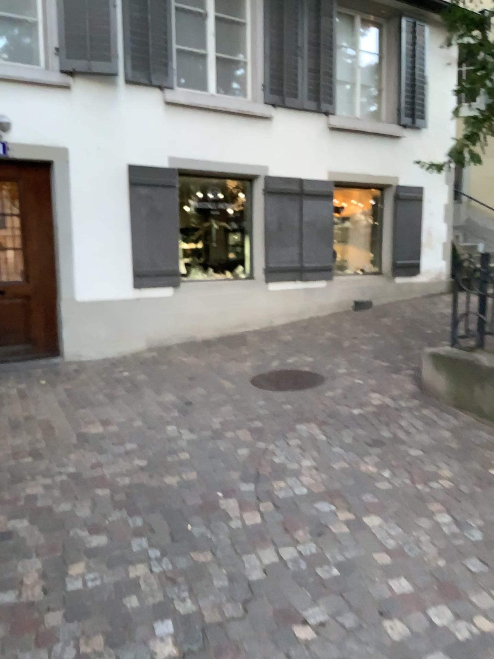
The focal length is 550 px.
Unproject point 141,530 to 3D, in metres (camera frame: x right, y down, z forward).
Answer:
(-0.53, 1.05, 2.81)

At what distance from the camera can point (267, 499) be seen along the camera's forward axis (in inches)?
124

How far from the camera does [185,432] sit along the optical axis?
4.14m

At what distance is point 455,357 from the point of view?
447cm

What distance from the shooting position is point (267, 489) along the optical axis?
3268 mm

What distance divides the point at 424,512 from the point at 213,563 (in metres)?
1.22

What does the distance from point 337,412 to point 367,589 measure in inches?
88.0

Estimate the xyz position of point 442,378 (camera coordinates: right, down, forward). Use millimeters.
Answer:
(1624, 464, 4582)

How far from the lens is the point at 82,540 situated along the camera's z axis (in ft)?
8.87

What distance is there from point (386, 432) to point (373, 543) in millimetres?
1473

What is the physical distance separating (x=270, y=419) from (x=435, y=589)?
215 centimetres

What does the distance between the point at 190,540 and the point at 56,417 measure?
226 cm

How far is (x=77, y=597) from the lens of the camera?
2.28 metres

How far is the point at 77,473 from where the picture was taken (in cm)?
347

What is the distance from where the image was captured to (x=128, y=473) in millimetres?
3457

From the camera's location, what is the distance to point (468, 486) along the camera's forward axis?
10.9 feet

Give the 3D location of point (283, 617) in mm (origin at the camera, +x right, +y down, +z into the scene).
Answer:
(146, 1166, 2189)
